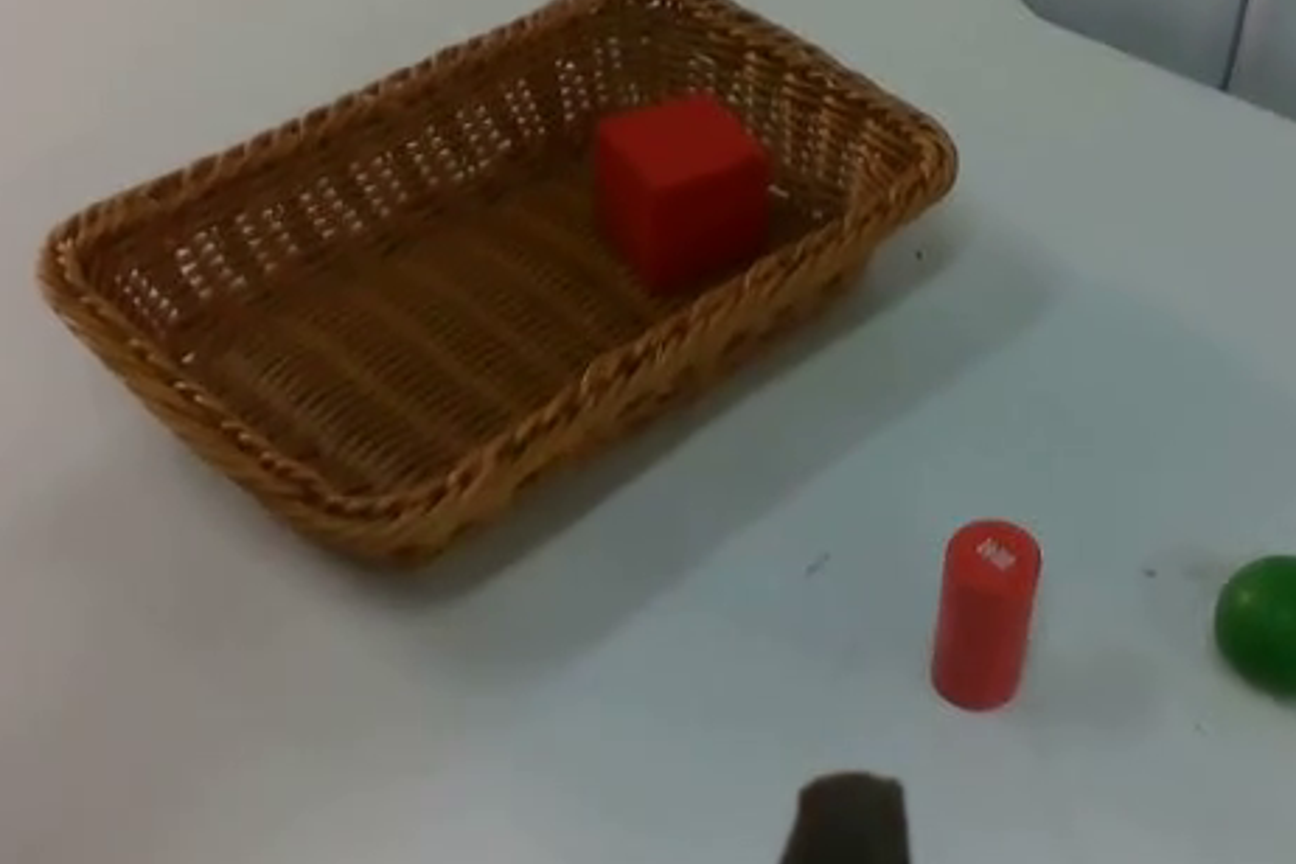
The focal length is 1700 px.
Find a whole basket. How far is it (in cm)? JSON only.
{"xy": [371, 304], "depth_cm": 65.8}
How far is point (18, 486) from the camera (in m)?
0.601
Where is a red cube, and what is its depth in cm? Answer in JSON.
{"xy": [677, 169], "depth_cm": 63.6}
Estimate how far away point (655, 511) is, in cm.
60.2
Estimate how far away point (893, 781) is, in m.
0.522
